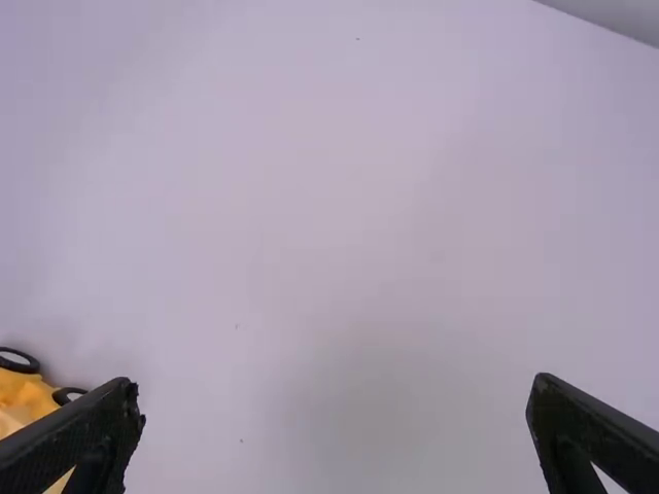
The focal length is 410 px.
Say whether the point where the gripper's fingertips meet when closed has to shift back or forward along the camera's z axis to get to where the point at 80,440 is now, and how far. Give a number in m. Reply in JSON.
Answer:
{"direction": "back", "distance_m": 0.021}

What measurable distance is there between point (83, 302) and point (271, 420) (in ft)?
0.441

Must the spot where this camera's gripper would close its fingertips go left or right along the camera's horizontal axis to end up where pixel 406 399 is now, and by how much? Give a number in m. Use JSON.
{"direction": "right", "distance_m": 0.042}

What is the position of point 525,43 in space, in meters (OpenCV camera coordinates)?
(0.140, -0.150, 0.287)

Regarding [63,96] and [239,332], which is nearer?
[239,332]

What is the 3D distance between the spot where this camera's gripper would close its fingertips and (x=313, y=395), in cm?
14.0

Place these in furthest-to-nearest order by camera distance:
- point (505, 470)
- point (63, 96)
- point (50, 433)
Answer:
point (63, 96), point (505, 470), point (50, 433)

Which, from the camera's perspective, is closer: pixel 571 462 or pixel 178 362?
pixel 571 462

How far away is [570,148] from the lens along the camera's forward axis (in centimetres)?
26.5

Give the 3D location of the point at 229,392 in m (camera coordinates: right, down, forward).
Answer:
(-0.058, 0.080, 0.228)

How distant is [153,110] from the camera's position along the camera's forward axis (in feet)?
0.908

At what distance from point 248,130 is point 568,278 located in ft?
0.735

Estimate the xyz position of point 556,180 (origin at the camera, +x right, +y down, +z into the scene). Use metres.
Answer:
(0.146, -0.046, 0.259)

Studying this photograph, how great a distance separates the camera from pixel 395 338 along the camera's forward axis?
0.769ft

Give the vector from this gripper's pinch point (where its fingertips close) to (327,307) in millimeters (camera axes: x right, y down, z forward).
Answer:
(-2, -2, 145)

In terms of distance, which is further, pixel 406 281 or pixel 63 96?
pixel 63 96

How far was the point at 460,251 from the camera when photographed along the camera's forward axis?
0.812 ft

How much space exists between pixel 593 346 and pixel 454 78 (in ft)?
0.635

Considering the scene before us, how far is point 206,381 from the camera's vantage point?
0.230 m

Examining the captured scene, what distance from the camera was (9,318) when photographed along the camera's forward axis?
9.50 inches

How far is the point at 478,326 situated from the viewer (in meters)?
0.235

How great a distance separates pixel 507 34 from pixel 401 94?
0.308ft

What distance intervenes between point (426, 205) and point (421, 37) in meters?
0.130

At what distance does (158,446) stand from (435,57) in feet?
1.002

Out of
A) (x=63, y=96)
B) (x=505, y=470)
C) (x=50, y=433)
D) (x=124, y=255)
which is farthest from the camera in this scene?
(x=63, y=96)

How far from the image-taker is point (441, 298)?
24.0 cm

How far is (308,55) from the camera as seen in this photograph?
0.941 feet
